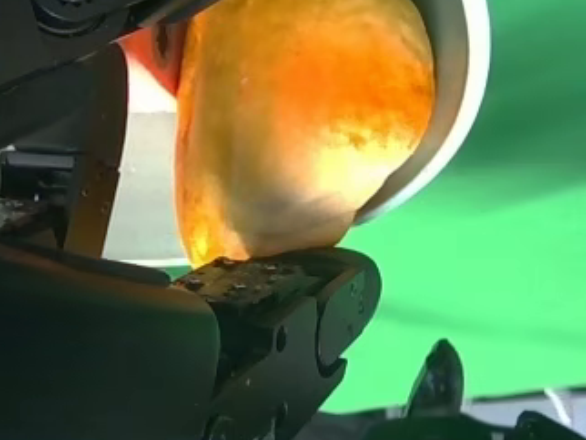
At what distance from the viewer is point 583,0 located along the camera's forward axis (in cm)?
21.0

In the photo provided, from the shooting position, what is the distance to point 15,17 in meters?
0.072

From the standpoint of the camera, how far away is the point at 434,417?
241 millimetres

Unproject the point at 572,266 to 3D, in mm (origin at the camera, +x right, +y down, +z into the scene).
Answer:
(136, 22, 362)

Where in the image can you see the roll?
[295, 97]

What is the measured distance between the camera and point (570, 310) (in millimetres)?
410

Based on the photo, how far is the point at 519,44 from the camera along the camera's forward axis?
23.1cm

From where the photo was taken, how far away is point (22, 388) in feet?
0.198

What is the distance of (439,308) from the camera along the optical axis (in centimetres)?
42.8

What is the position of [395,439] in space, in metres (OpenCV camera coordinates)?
(0.032, 0.070, 0.238)

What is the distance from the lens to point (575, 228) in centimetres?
32.9
